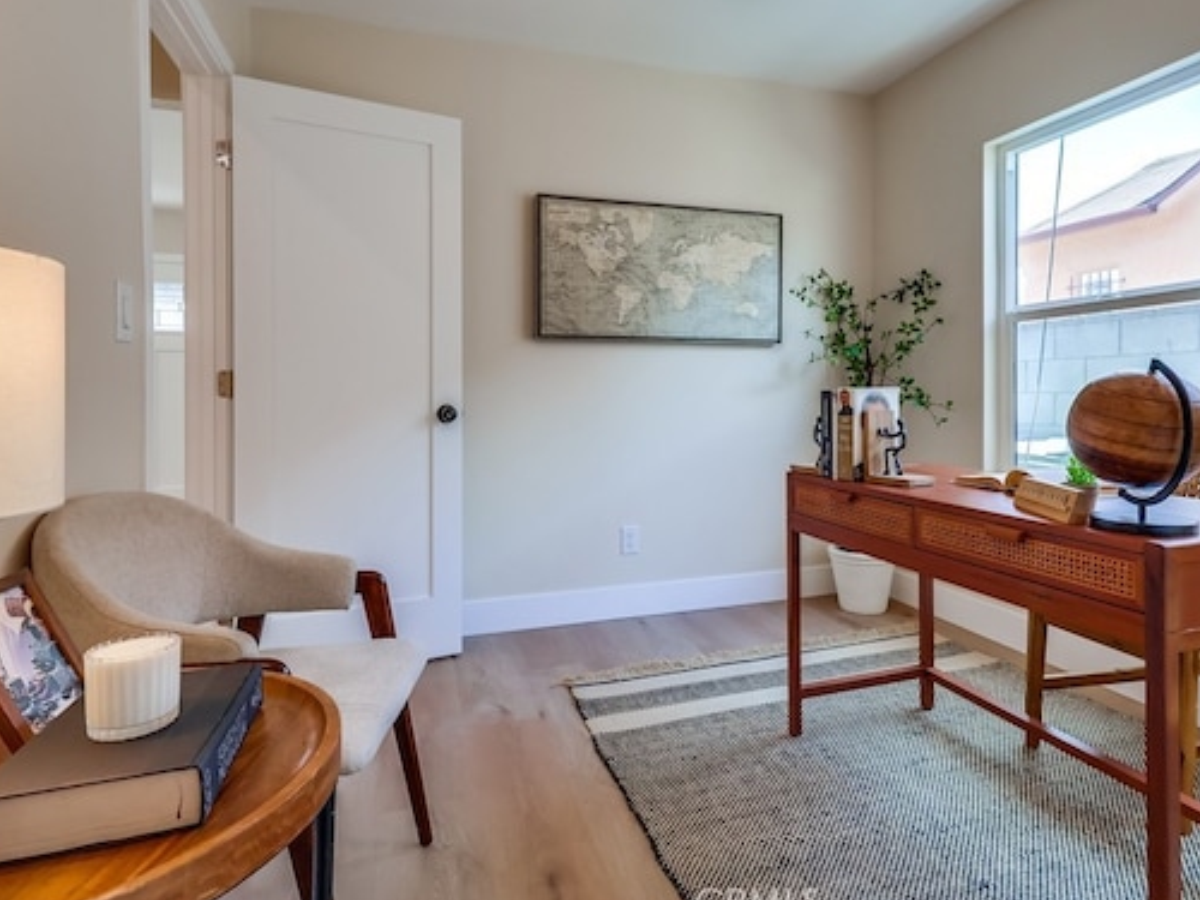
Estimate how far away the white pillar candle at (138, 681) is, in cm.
72.4
